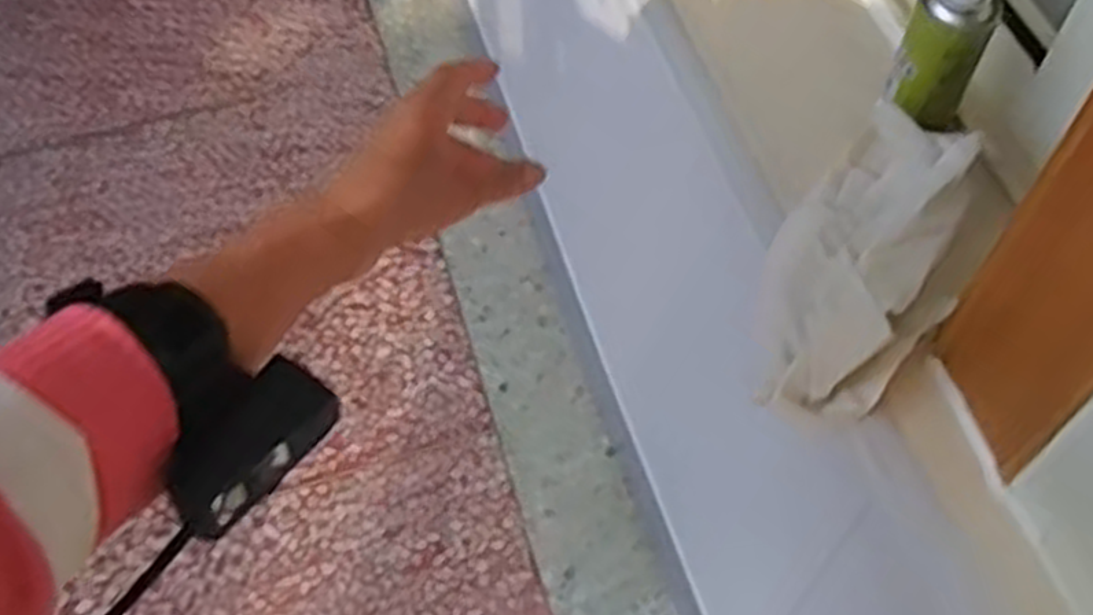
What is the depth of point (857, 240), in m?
0.66
